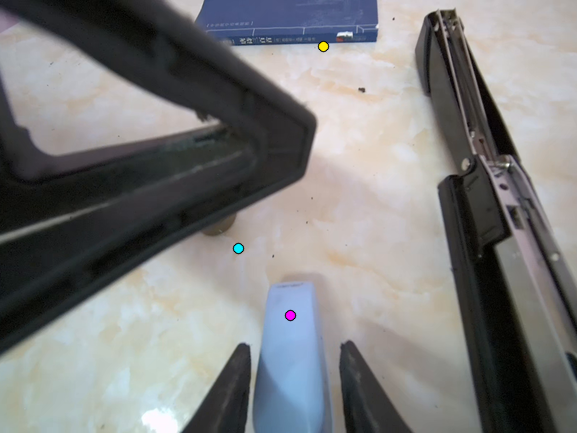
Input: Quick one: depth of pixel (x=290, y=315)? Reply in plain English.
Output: Around 96mm.
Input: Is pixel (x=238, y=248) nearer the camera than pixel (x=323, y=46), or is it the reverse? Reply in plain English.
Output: Pixel (x=238, y=248) is closest.
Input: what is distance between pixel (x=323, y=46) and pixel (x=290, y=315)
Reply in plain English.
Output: 232mm or so.
